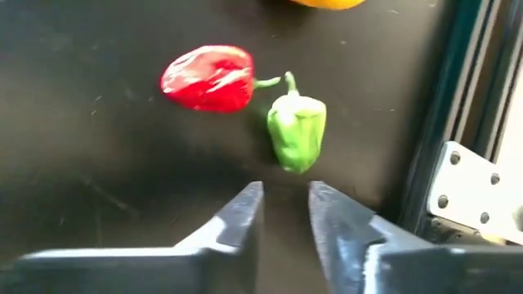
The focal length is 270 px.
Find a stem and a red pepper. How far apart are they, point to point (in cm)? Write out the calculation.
Stem: at (267, 82), depth ≈ 13.8 cm
Red pepper: at (209, 82), depth ≈ 10.6 cm
Offset in the image plane ≈ 2.5 cm
Depth offset = 13.8 − 10.6 = 3.2 cm
Distance = √(offset in the image plane² + depth offset²) = √(2.5² + 3.2²) = 4.1 cm
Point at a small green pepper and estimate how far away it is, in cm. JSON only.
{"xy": [297, 117], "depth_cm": 11.5}
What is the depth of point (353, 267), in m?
0.067
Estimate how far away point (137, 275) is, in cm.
3.4
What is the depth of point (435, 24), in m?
0.185
